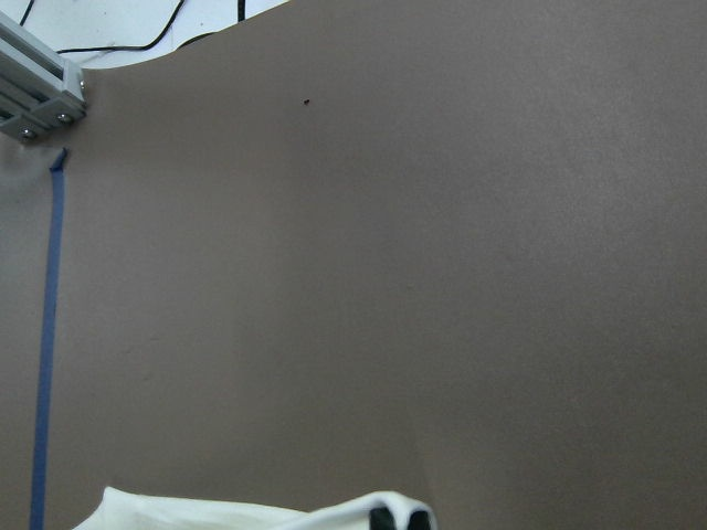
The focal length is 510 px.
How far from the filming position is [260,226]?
0.280 m

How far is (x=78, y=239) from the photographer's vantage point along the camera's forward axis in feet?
1.073

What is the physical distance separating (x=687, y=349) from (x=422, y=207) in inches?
4.89

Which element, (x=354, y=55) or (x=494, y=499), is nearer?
(x=494, y=499)

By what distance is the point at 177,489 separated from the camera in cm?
25.2

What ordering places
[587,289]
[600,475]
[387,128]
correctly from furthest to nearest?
[387,128] > [587,289] > [600,475]

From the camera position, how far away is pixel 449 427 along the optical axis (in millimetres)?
216

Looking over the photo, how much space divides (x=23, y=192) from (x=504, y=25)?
333mm

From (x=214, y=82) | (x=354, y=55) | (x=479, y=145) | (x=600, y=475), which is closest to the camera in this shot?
(x=600, y=475)

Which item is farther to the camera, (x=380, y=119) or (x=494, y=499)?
(x=380, y=119)

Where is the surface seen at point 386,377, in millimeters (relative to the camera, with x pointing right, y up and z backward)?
(14, -52, -232)

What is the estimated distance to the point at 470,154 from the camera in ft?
0.813

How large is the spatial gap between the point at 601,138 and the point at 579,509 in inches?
6.08

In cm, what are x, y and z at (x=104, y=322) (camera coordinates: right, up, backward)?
(-14.7, -3.5, -30.0)

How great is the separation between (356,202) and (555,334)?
0.114m

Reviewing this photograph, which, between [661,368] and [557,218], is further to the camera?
[557,218]

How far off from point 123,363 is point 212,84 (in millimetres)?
179

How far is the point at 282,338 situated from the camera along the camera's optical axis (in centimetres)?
25.6

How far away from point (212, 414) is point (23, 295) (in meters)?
0.170

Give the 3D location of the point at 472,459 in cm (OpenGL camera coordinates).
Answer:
(4.8, -8.0, -20.9)

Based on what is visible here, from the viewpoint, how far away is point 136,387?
279 mm

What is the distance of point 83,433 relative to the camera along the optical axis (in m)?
0.283

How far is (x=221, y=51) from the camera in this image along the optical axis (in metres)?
0.329
